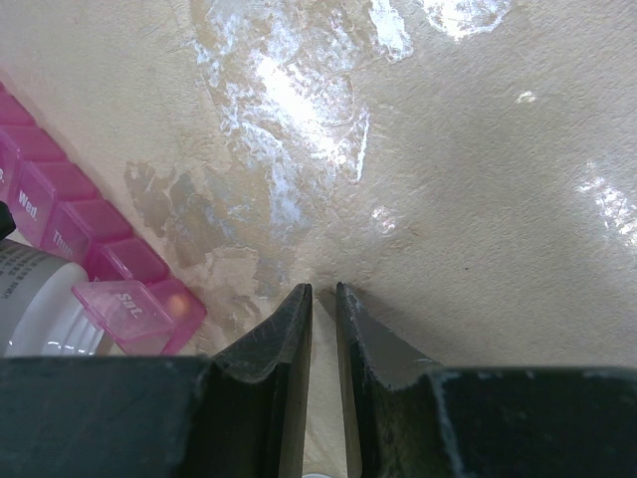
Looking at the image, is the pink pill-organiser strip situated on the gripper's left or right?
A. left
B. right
A
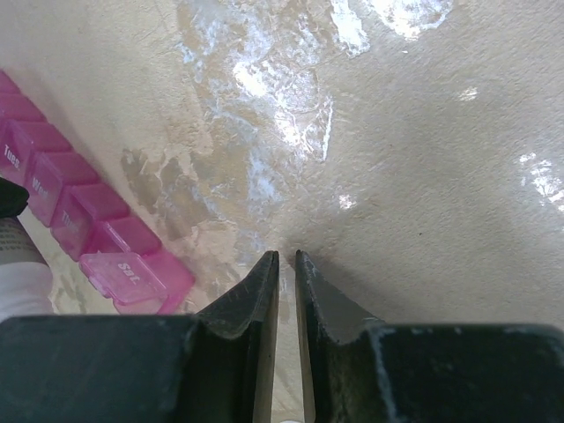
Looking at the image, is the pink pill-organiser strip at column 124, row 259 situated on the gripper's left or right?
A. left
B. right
A
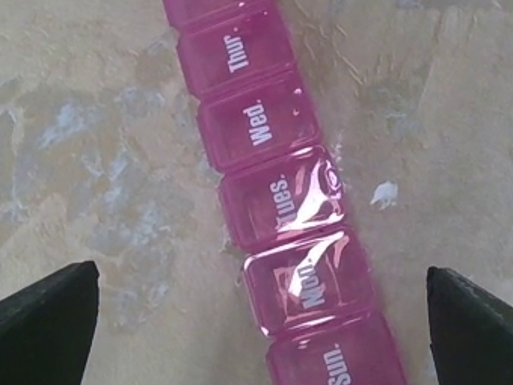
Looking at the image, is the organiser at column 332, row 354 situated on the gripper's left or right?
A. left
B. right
B
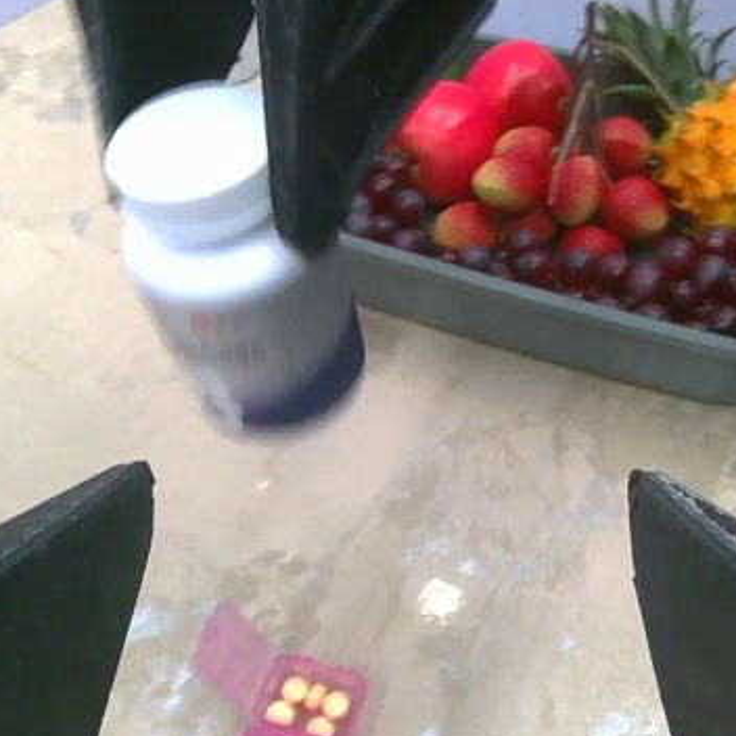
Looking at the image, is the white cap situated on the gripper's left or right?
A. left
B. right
A
